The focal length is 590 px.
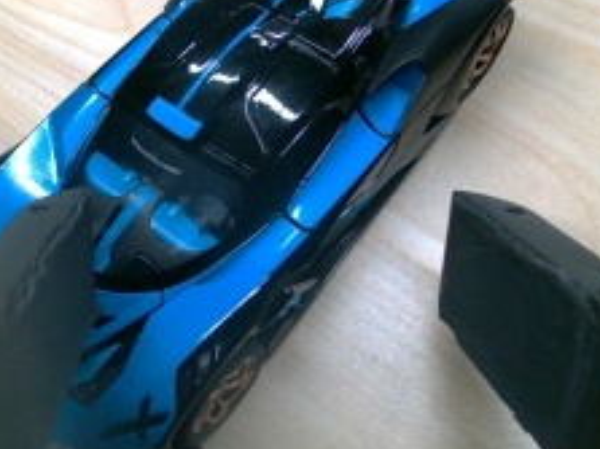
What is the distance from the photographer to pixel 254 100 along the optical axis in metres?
0.104

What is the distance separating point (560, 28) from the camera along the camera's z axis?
146 mm

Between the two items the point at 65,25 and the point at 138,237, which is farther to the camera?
the point at 65,25

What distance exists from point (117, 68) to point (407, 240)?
72mm

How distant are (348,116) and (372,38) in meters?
0.017

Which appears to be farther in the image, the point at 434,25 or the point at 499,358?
the point at 434,25

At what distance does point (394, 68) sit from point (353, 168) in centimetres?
2.1

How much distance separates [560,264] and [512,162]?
6.1cm

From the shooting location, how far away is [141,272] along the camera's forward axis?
10.1 cm

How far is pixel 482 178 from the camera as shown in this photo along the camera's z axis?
131 mm

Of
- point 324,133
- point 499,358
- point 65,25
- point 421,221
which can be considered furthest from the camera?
point 65,25

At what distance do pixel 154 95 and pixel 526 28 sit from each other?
0.307 ft

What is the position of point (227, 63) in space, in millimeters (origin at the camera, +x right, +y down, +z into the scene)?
(-14, -30, 106)

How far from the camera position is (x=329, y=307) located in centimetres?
12.2

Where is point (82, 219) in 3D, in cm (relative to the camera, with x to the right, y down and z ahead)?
(-3.2, -0.1, 8.3)

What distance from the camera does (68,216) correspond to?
80 millimetres

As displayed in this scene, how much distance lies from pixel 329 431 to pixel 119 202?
0.190 feet

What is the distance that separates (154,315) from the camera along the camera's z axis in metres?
0.098

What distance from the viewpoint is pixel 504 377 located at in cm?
8.5

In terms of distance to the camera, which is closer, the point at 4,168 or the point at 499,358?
the point at 499,358

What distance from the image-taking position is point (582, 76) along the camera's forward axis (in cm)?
14.0

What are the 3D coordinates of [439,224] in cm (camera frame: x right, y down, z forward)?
(2.9, 0.0, 12.8)

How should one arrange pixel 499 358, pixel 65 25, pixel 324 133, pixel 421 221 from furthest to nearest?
pixel 65 25, pixel 421 221, pixel 324 133, pixel 499 358
